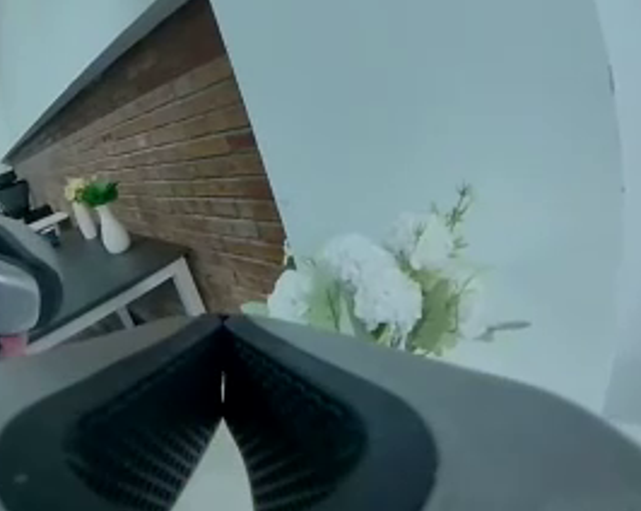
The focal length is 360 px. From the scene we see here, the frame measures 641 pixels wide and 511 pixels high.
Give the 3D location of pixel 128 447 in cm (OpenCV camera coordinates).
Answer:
(-3.9, 4.5, 7.4)

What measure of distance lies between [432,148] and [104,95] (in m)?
1.13

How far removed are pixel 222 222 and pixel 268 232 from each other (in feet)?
0.56

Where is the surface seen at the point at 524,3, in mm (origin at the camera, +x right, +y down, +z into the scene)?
(152, -159, 206)

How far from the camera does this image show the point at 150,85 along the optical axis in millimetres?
806

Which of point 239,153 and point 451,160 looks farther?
point 239,153

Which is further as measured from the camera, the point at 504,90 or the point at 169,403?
the point at 504,90

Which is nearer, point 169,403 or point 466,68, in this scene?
point 169,403

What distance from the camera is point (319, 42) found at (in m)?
0.32

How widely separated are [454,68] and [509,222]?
0.448 feet

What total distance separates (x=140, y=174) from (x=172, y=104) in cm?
39.5

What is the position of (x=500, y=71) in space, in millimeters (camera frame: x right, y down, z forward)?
(141, -126, 245)

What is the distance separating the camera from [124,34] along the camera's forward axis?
589 mm

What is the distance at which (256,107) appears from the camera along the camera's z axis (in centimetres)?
41.8

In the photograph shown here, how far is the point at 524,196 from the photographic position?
0.956ft

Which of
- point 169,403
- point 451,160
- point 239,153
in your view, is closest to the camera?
point 169,403

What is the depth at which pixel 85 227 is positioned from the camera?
1.46 meters

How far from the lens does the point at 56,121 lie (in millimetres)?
1423

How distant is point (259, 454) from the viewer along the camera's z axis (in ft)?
0.36

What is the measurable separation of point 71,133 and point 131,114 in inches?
28.25

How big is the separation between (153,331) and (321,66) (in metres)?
0.32

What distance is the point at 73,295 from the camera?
1.02 meters

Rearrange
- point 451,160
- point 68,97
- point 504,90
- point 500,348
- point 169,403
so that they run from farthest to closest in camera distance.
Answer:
point 68,97 > point 500,348 > point 451,160 > point 504,90 > point 169,403
